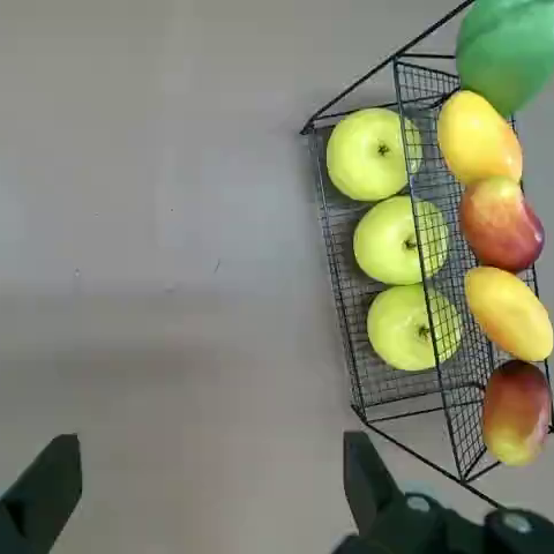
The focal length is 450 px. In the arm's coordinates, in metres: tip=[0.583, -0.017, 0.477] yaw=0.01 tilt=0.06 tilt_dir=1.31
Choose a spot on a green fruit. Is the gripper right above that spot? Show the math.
Green fruit: at (508, 50)
Spot straight below the gripper: (230, 298)
Offset right in the image ≈ 0.219 m
Offset up in the image ≈ 0.216 m
Image right, in the arm's axes = (cos(yaw), sin(yaw)) = (cos(0.01), sin(0.01)) = (1.000, 0.010)
Image up, in the arm's axes = (-sin(yaw), cos(yaw)) = (-0.010, 1.000)
Move = offset right × image right + offset up × image up = 0.219 × (1.000, 0.010) + 0.216 × (-0.010, 1.000) = (0.217, 0.218) m
Target = tip + move = (0.583, -0.017) + (0.217, 0.218) = (0.800, 0.201) m
Distance to move = √(0.217² + 0.218²) = 0.308 m
Lined up (within 0.02 m)? 0.308 ≥ 0.02, so no
